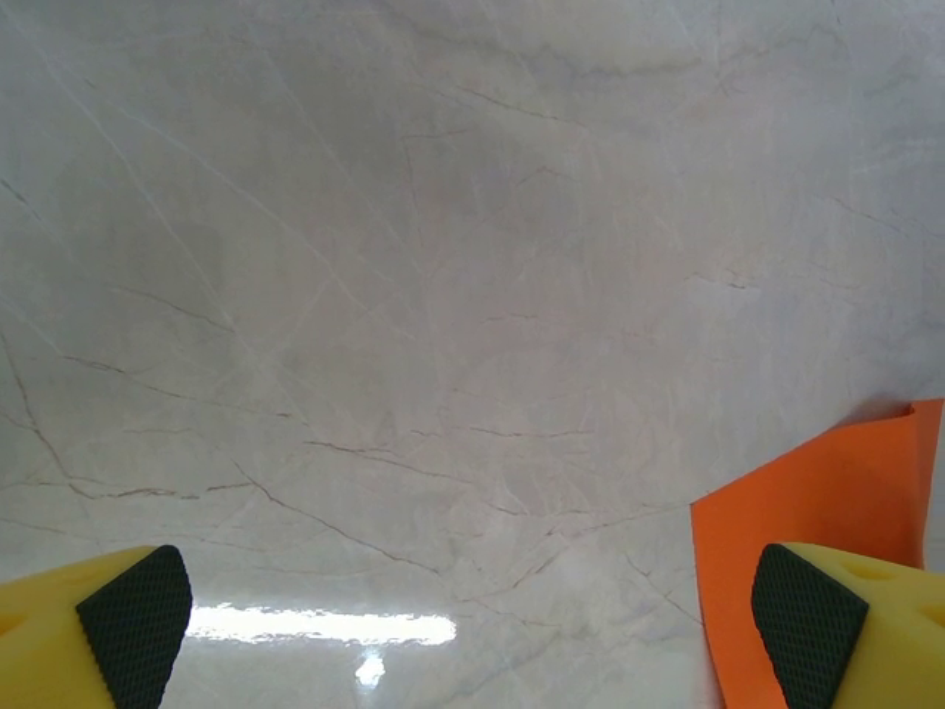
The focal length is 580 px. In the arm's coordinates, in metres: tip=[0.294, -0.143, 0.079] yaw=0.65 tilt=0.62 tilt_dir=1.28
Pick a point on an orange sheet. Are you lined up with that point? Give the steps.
Orange sheet: at (851, 491)
Where the gripper would land if lowered straight down: (343, 473)
Offset right in the picture ≈ 0.232 m
Offset up in the picture ≈ -0.043 m
Picture right, in the arm's axes = (cos(yaw), sin(yaw)) = (cos(0.65), sin(0.65)) = (0.796, 0.605)
Picture up, in the arm's axes = (-sin(yaw), cos(yaw)) = (-0.605, 0.796)
Move = offset right * picture right + offset up * picture up = 0.232 * (0.796, 0.605) + (-0.043) * (-0.605, 0.796) = (0.211, 0.106) m
New position = tip + move = (0.294, -0.143) + (0.211, 0.106) = (0.505, -0.037) m
Length of the move = sqrt(0.211^2 + 0.106^2) = 0.236 m
Lined up (within 0.02 m)? 0.236 >= 0.02, so no
